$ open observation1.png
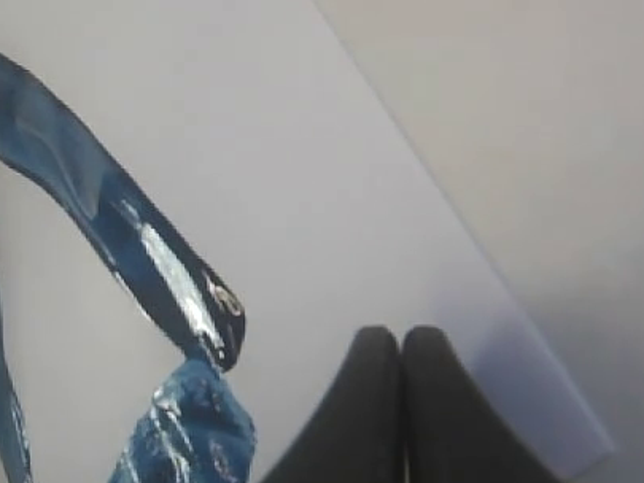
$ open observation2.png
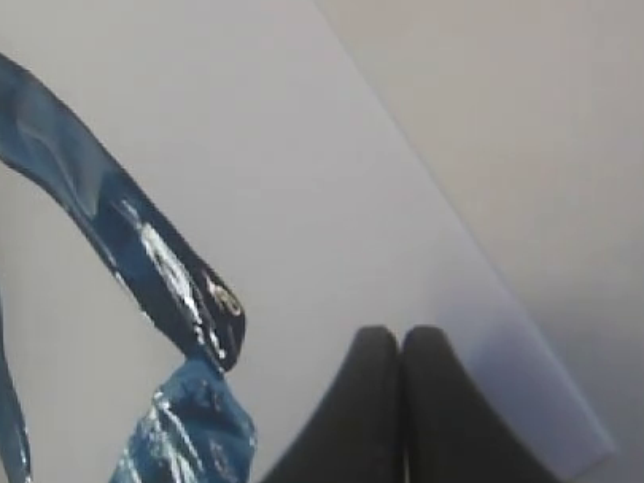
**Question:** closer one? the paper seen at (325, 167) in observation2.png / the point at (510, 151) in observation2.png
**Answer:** the point at (510, 151) in observation2.png

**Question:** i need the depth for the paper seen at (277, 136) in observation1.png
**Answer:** about 158 mm

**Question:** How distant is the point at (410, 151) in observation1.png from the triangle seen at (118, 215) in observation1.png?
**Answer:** about 91 mm

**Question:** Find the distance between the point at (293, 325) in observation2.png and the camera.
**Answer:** about 160 mm

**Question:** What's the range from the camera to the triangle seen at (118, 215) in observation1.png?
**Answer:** about 197 mm

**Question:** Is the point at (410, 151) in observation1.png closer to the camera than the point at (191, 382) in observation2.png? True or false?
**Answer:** true

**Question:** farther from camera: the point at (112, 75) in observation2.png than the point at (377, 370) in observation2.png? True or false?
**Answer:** true

